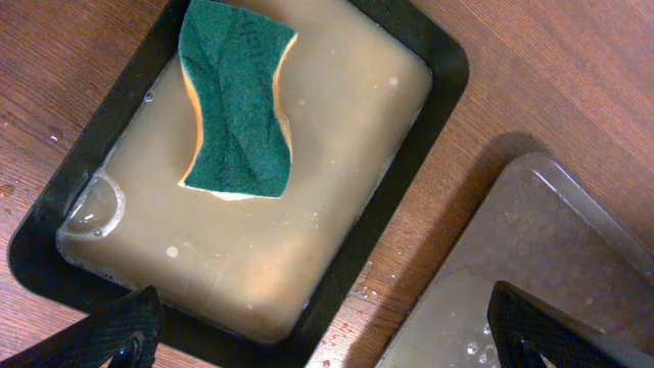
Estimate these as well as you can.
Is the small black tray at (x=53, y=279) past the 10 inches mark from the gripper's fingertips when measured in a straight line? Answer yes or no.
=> no
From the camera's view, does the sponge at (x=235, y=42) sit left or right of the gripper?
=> left
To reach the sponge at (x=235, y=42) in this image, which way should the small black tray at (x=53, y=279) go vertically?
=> up
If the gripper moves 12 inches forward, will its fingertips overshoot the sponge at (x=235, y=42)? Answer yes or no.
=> yes
